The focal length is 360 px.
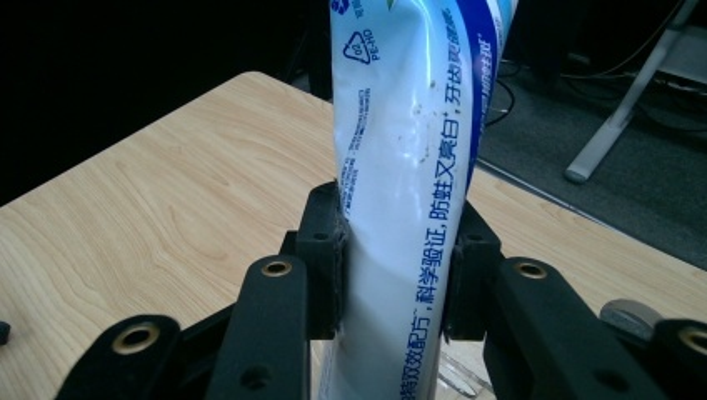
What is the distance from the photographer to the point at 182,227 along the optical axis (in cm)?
35.5

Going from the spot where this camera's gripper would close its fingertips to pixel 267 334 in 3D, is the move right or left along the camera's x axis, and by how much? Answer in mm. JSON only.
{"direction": "left", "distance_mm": 22}

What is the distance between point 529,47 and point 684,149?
25.73 inches

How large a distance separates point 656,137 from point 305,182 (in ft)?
4.948

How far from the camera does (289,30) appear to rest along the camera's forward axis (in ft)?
4.134

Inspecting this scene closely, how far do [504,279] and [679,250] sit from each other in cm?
131.2

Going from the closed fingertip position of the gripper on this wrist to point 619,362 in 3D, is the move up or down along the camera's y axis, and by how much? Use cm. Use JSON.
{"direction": "down", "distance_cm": 1.6}

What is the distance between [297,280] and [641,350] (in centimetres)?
6.1

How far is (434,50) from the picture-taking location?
0.067 m

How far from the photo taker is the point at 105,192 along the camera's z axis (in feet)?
1.297

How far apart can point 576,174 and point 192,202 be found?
122.2 cm

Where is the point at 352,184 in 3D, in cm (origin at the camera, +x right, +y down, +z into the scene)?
(0.0, -0.3, 8.2)

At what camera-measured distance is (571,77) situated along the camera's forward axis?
1570 millimetres

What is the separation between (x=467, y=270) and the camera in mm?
77

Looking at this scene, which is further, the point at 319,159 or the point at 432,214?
the point at 319,159

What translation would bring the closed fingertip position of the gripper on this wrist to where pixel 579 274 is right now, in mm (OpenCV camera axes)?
(177, 55, 184)

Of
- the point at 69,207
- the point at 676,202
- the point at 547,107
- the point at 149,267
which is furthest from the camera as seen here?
the point at 547,107

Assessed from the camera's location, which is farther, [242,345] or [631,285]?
[631,285]

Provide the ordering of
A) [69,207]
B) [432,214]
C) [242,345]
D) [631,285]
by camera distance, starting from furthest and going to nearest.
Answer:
[69,207], [631,285], [432,214], [242,345]

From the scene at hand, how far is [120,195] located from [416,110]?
416 mm

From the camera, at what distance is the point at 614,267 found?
29.9 centimetres

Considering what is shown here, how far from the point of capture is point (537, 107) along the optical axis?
58.38 inches

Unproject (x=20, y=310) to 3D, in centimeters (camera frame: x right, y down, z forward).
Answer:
(-28.3, 9.5, 30.7)

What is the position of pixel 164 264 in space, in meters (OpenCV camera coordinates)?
(-0.172, 0.059, 0.328)

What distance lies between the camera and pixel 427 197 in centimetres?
7.3

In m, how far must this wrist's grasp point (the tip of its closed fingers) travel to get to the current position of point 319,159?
0.305

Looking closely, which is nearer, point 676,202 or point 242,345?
point 242,345
